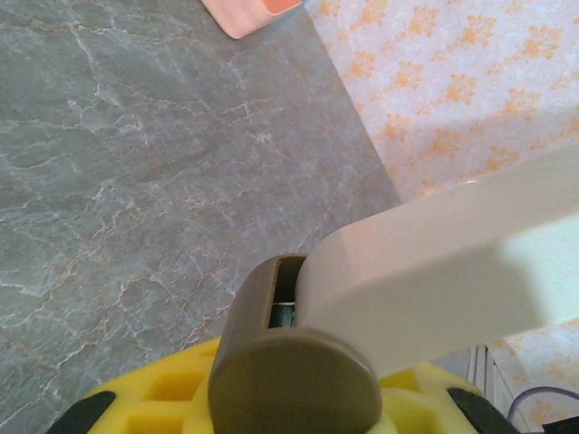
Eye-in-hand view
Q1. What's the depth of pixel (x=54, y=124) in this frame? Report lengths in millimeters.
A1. The camera sees pixel (x=54, y=124) at a depth of 155 mm.

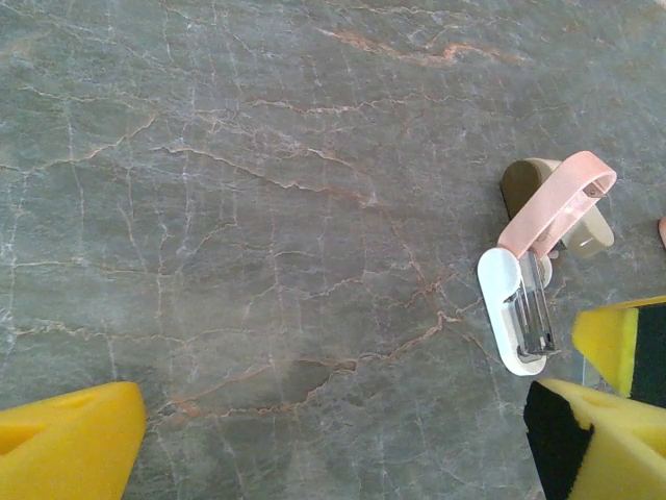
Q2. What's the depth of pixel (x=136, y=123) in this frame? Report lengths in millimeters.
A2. The camera sees pixel (x=136, y=123) at a depth of 164 mm.

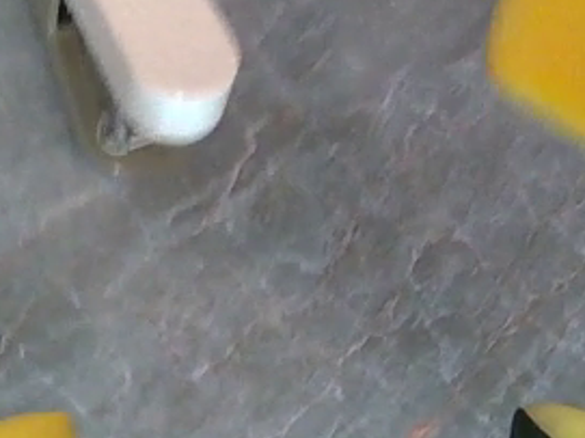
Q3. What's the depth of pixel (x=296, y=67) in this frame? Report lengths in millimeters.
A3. The camera sees pixel (x=296, y=67) at a depth of 226 mm.

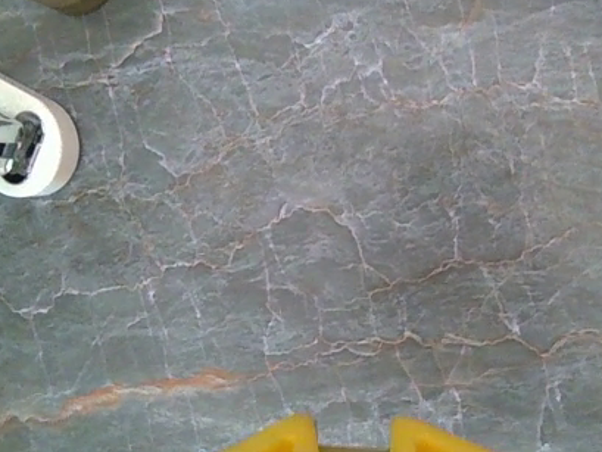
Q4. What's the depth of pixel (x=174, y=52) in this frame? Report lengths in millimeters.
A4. The camera sees pixel (x=174, y=52) at a depth of 152 mm.

